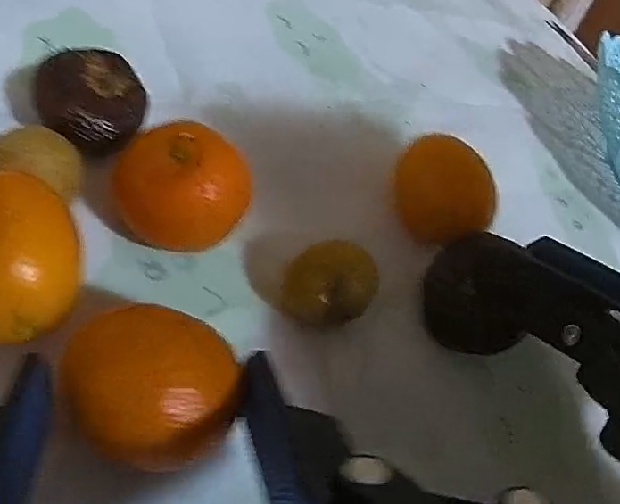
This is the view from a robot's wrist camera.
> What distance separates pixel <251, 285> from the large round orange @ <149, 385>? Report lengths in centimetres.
6.7 centimeters
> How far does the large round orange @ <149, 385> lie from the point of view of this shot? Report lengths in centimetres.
10.0 centimeters
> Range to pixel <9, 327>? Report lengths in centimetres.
10.9 centimeters
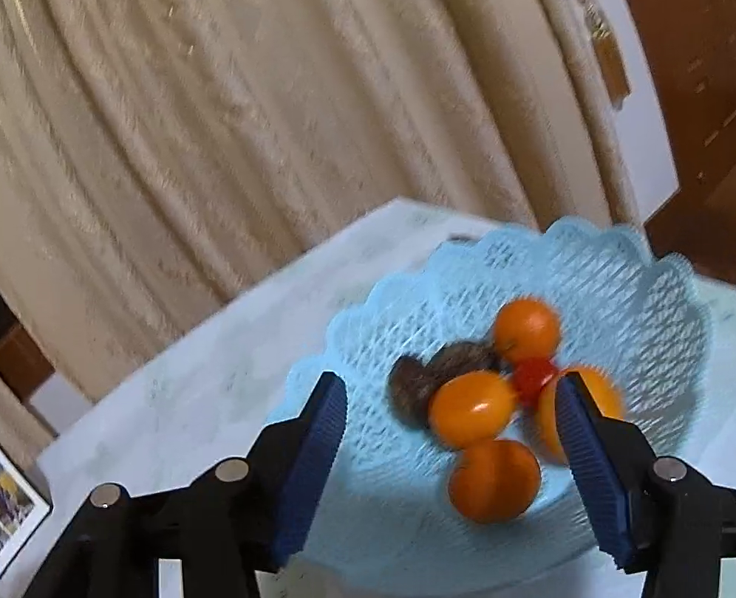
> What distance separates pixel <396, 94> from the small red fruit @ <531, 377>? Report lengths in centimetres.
65.4 centimeters
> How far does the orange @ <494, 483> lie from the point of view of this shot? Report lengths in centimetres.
16.0 centimeters
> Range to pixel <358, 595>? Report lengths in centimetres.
18.3 centimeters
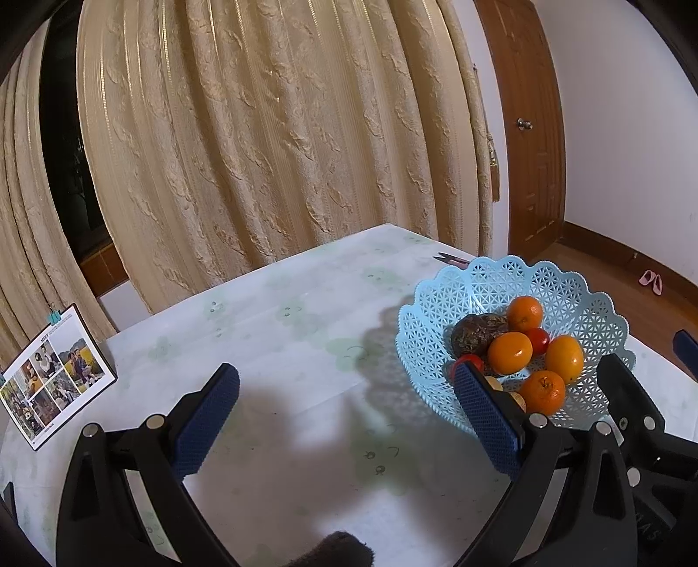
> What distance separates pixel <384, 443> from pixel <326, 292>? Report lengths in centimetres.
23.9 centimeters
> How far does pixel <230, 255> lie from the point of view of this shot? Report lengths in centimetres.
68.7 centimeters
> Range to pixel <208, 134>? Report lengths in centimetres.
51.8 centimeters
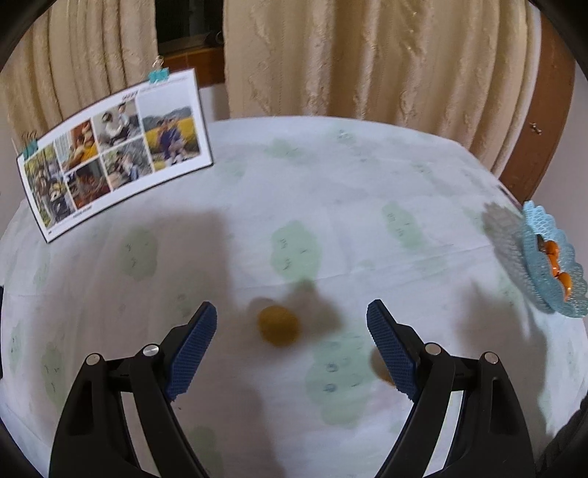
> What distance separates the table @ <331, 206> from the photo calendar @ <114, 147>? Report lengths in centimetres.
27.9 centimeters
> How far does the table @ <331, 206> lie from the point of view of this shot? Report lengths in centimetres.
23.6 centimeters
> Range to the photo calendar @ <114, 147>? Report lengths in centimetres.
19.9 centimeters
